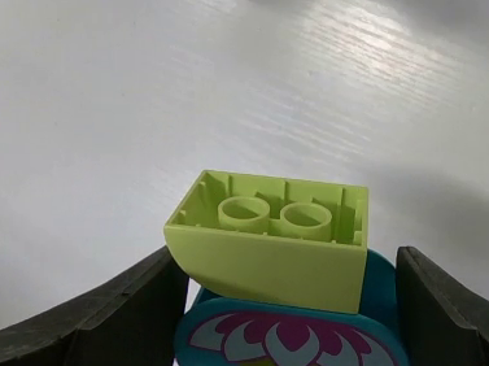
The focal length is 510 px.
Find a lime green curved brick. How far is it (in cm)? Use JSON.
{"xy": [261, 239], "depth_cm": 11.5}
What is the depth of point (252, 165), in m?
0.27
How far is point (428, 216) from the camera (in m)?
0.24
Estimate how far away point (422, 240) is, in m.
0.24
